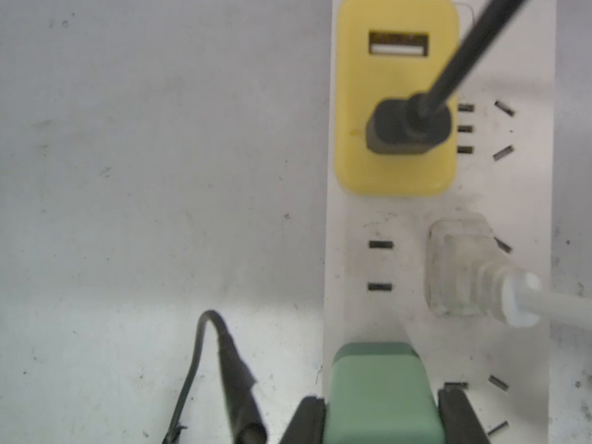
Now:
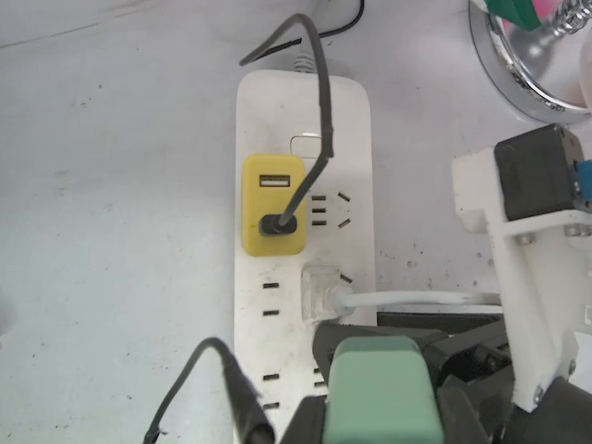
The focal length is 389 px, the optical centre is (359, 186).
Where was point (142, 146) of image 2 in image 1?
[148, 83]
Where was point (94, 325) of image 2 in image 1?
[97, 336]
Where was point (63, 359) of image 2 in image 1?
[61, 378]
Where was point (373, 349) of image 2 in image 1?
moved
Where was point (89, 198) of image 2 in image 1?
[82, 160]
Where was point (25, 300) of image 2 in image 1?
[9, 299]
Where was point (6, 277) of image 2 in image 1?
out of view
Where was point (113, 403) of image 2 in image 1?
[126, 441]
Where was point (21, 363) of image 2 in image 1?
[11, 381]
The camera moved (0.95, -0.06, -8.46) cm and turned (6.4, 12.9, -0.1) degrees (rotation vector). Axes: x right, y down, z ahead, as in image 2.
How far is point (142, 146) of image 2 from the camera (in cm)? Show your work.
Same point in image 1: (148, 83)
Lens distortion: small, but non-square pixels can throw off triangulation
Depth by eye ≈ 20.9 cm
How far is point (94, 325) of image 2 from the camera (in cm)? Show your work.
Same point in image 1: (97, 336)
Lens distortion: small, but non-square pixels can throw off triangulation
Depth by eye ≈ 19.3 cm
